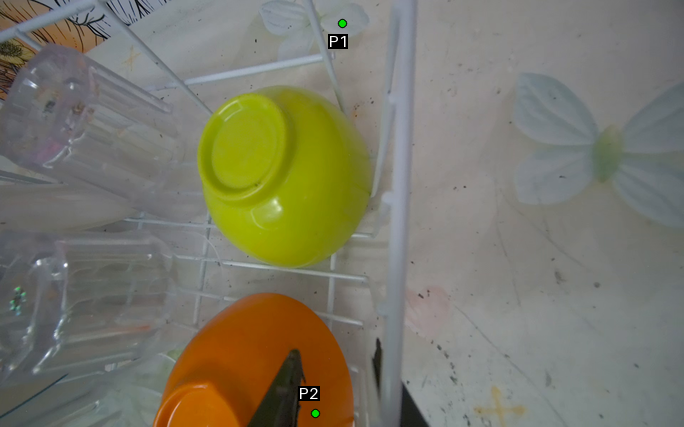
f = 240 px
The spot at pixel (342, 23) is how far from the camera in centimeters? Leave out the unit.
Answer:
21.1
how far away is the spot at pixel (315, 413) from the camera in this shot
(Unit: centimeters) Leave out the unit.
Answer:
10.6
